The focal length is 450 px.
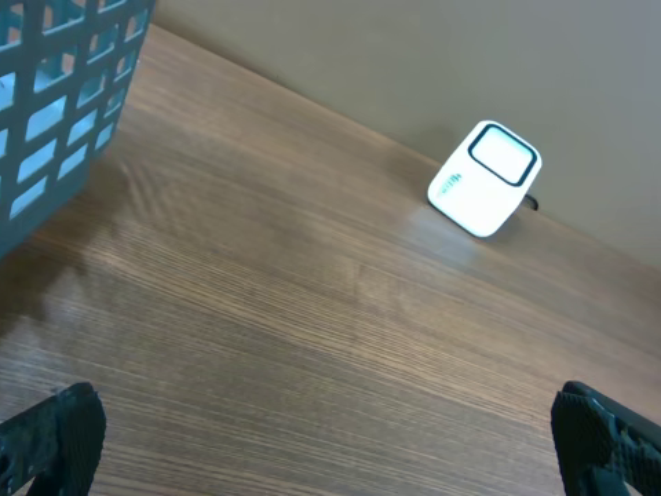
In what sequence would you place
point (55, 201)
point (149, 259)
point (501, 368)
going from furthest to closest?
point (501, 368) → point (149, 259) → point (55, 201)

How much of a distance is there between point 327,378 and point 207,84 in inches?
14.00

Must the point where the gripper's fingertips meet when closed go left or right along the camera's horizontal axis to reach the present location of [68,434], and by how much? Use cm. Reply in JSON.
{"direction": "left", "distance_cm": 4.9}

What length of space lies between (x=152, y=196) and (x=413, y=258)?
23.1 cm

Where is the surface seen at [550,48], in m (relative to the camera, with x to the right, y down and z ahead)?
(0.257, -0.233, 0.519)

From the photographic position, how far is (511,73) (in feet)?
1.775

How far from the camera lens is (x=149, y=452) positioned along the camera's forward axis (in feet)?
0.663

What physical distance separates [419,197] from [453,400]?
0.863 feet

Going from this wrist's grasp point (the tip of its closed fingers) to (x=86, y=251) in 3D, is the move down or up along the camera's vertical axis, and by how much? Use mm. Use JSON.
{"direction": "up", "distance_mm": 32}

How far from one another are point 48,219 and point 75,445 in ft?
0.740

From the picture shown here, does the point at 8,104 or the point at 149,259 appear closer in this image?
the point at 8,104

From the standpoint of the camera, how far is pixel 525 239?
1.839 feet

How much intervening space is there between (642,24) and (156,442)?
2.027ft

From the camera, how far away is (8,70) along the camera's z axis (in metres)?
0.140

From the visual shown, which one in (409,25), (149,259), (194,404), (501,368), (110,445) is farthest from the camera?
(409,25)

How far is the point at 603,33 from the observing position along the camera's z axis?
1.648ft

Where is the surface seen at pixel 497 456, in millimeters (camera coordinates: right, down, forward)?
(110, 137, 290)

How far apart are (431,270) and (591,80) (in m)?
0.339

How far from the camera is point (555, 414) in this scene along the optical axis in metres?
0.095

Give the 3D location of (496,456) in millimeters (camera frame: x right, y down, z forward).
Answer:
(109, 136, 289)

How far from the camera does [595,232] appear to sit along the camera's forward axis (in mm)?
671

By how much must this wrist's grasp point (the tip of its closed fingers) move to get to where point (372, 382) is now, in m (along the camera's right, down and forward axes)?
(0.028, 0.053, 0.193)

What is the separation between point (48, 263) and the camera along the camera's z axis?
9.73 inches

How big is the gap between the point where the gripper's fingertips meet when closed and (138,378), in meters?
0.164

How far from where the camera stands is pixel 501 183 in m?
0.481

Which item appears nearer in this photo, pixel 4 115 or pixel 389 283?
pixel 4 115
